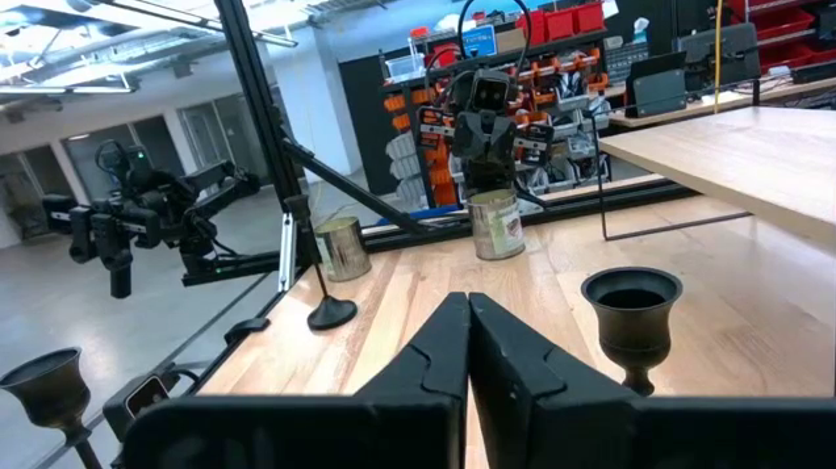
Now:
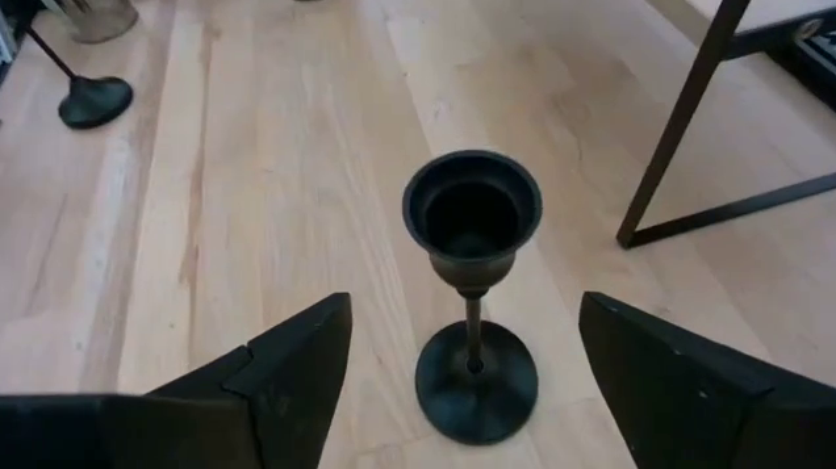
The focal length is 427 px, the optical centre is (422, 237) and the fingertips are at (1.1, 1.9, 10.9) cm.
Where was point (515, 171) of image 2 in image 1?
[664, 276]
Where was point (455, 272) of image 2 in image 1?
[619, 326]
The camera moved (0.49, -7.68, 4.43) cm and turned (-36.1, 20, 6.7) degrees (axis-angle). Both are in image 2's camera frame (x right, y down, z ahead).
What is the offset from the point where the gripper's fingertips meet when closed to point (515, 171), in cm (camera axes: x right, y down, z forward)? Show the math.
Same point in image 1: (664, 276)
Lens distortion: small
Without the rotation = (664, 276) rotated by (36.1, -20, -6.7) degrees = (500, -29)
Shift in y = -29 - 171 = -200 px
Pixels from centre = -29 - 237 = -266 px
Depth = (focal length * move down - pixels from centre * move ahead) / shift = (427 * (-7.68) - (-266) * 4.43) / (-200) = (-3279.36 - (-1178.38)) / (-200) = -2100.98 / (-200) = 10.5 cm
Right of the camera = (x - centre x) * depth / focal length = (515 - 422) * 10.5 / 427 = 2.3 cm
Down from the camera = (y - centre y) * depth / focal length = (171 - 237) * 10.5 / 427 = -1.6 cm
Offset = (right, down, depth) - fingertips = (2.3, -1.6, 10.5) - (1.1, 1.9, 10.9) = (1.2, -3.5, -0.4) cm
Would the fingertips close on that exact spot? no
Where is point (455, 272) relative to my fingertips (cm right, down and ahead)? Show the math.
Same point in image 1: (619, 326)
Lens distortion: small
Without the rotation = (619, 326) rotated by (36.1, -20, -6.7) degrees = (455, 31)
Shift in y = 31 - 272 = -241 px
Pixels from centre = 31 - 237 = -206 px
Depth = (focal length * move down - pixels from centre * move ahead) / shift = (427 * (-7.68) - (-206) * 4.43) / (-241) = (-3279.36 - (-912.58)) / (-241) = -2366.78 / (-241) = 9.8 cm
Right of the camera = (x - centre x) * depth / focal length = (455 - 422) * 9.8 / 427 = 0.8 cm
Down from the camera = (y - centre y) * depth / focal length = (272 - 237) * 9.8 / 427 = 0.8 cm
Offset = (right, down, depth) - fingertips = (0.8, 0.8, 9.8) - (1.1, 1.9, 10.9) = (-0.3, -1.1, -1.1) cm
Would the fingertips close on that exact spot? maybe
